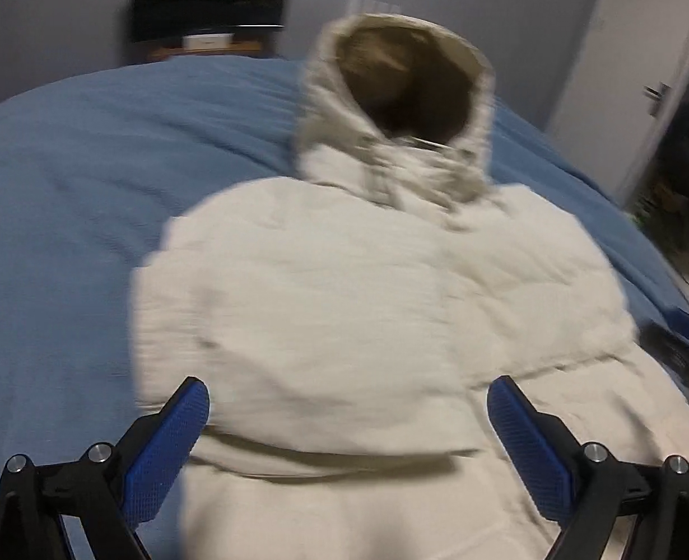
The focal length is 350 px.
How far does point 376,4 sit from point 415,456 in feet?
6.049

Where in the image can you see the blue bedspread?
(29, 231)

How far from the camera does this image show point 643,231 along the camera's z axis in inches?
45.70

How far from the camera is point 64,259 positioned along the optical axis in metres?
0.275

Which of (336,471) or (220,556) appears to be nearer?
(220,556)

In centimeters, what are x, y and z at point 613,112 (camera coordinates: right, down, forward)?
(167.8, -106.1, 147.2)

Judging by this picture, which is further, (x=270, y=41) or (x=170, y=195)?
(x=270, y=41)

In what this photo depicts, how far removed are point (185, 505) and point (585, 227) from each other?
2.148 ft

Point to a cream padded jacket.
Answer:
[350,298]

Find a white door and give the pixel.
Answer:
(630,58)

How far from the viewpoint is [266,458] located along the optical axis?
184 mm

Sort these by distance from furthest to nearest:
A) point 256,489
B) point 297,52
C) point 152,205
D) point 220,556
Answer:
point 297,52, point 152,205, point 256,489, point 220,556

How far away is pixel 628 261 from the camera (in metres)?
0.455

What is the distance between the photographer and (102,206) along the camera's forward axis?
330 millimetres

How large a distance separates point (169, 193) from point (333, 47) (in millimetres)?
277

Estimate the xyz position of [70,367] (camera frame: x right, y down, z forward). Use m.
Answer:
(-0.231, 0.072, 0.215)

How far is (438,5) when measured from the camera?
1.341m

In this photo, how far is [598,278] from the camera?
1.192 ft

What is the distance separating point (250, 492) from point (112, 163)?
1.456 feet

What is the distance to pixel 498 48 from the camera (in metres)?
1.575
